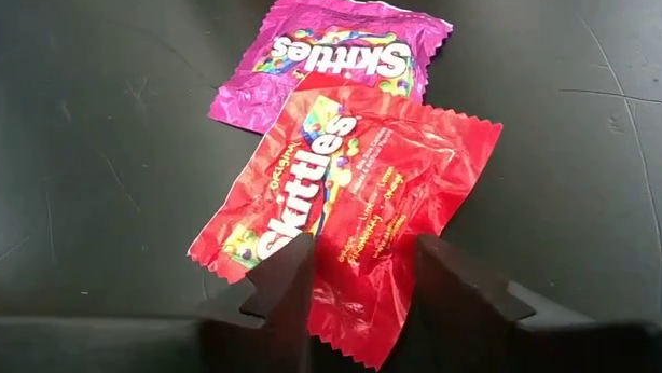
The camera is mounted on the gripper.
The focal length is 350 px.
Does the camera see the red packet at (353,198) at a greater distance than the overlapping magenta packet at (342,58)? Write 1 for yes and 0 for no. 0
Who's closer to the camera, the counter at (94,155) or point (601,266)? point (601,266)
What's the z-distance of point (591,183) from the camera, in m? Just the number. 0.104
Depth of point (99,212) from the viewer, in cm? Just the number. 13.2
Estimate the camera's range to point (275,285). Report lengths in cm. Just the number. 7.0
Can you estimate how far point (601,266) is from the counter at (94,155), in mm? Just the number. 182
